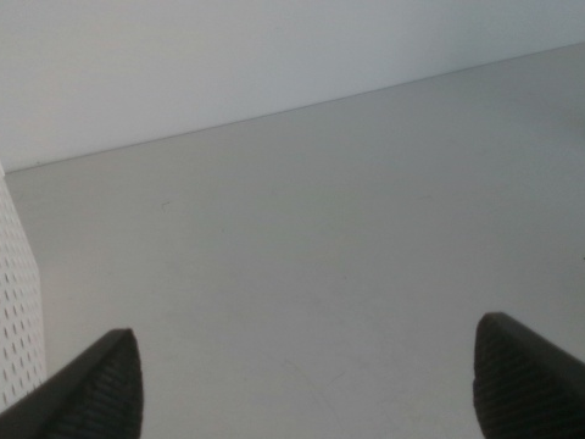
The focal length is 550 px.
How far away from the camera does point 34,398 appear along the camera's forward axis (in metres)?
0.088

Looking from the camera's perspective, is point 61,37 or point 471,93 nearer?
point 61,37

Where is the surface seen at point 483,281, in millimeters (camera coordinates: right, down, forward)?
(174, 56, 503)

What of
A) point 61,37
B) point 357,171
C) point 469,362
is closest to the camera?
point 469,362

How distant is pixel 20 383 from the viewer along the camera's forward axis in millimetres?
326

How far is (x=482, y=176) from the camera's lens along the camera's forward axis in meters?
0.614

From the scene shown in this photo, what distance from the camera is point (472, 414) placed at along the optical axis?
410 millimetres

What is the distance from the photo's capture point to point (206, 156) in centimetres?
65.7

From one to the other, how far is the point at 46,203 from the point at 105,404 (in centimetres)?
55.9

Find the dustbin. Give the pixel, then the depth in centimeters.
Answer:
[5, 281], 34.8 centimeters

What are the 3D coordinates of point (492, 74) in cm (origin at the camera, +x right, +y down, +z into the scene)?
(28.3, -20.4, 78.1)

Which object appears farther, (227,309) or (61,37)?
(61,37)

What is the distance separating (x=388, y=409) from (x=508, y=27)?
0.582 metres

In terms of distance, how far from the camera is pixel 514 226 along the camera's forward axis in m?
0.554

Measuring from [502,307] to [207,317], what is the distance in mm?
257

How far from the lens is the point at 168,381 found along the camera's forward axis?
17.25 inches

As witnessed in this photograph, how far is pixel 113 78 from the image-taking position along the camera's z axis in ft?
2.003

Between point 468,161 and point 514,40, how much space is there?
0.263m
